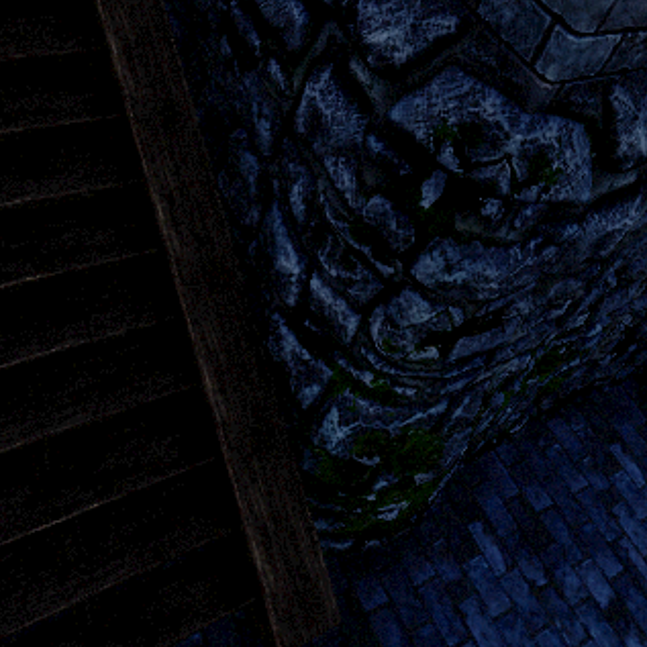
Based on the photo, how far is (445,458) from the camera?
12.9 ft

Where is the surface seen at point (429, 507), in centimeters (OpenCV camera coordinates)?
(71, 119, 457)

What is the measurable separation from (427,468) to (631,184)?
197cm

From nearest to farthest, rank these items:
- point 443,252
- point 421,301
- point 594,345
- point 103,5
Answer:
point 443,252, point 421,301, point 103,5, point 594,345

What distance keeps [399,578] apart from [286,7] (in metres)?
3.51

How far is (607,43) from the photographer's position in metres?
2.13

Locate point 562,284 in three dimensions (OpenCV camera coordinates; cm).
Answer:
(113, -20, 313)

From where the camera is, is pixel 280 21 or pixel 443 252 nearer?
pixel 443 252

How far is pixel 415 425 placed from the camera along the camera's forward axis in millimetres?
3510

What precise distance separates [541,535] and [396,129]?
136 inches

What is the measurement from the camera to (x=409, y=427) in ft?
11.5

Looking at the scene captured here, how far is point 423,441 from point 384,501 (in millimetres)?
527

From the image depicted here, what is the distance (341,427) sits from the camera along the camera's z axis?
3.46 m

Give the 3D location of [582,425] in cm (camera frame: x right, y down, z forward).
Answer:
(209, 79, 548)

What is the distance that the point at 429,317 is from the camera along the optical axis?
9.23 feet

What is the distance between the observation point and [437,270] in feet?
8.51

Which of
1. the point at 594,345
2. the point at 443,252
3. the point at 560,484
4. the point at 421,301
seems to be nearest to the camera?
the point at 443,252

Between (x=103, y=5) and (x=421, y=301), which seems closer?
(x=421, y=301)

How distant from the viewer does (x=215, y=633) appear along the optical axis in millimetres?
3998

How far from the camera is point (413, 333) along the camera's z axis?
295 centimetres

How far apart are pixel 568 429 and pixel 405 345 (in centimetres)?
295

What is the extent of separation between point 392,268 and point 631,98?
1.12m
